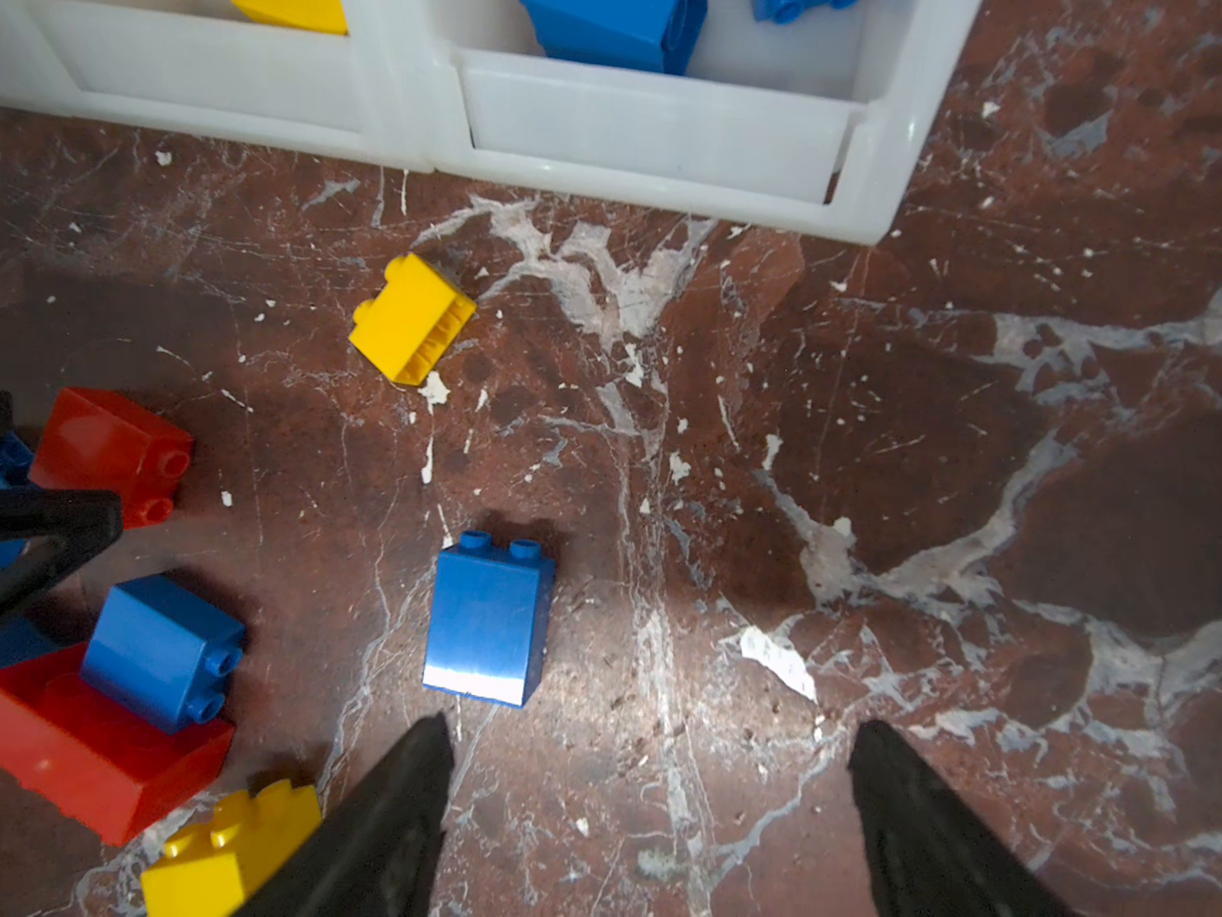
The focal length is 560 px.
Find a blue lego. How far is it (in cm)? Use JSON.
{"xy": [488, 618], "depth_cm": 16.2}
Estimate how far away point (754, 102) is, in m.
0.124
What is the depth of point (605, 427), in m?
0.174
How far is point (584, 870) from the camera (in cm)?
17.3
